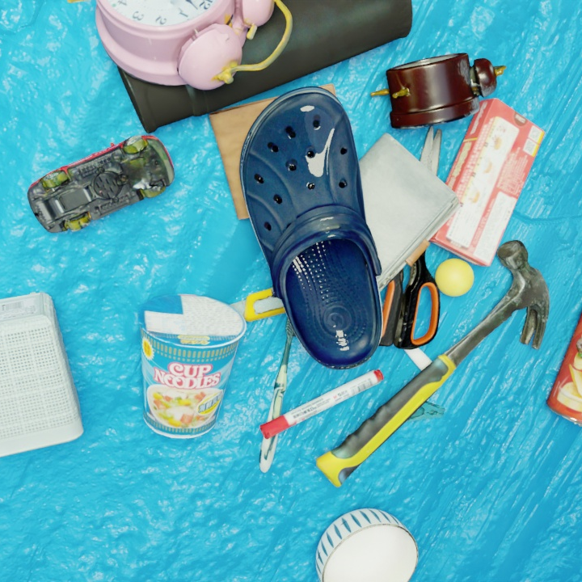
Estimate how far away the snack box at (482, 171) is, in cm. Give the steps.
Edge pixels: (515, 111), (454, 254)
Physical size parallel to the image plane ~ 15.6 cm
Size in the image = sqrt((515 - 454)**2 + (254 - 111)**2) = 155 px
Focal length ~ 740 px
Distance from the camera = focal length * physical size / size in the image = 740 * 15.6 / 155 = 74.5 cm
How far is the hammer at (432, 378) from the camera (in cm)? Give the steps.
Edge pixels: (527, 251), (329, 481)
Physical size parallel to the image plane ~ 33.0 cm
Size in the image = sqrt((527 - 329)**2 + (481 - 251)**2) = 303 px
Distance from the camera = focal length * physical size / size in the image = 740 * 33.0 / 303 = 80.6 cm
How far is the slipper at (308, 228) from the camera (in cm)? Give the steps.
Edge pixels: (283, 94), (341, 369)
Physical size parallel to the image plane ~ 24.1 cm
Size in the image = sqrt((341 - 283)**2 + (369 - 94)**2) = 281 px
Distance from the camera = focal length * physical size / size in the image = 740 * 24.1 / 281 = 63.5 cm
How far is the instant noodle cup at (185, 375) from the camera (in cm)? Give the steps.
Edge pixels: (192, 294), (192, 437)
Physical size parallel to the image plane ~ 13.3 cm
Size in the image = 437 - 294 = 143 px
Distance from the camera = focal length * physical size / size in the image = 740 * 13.3 / 143 = 68.8 cm
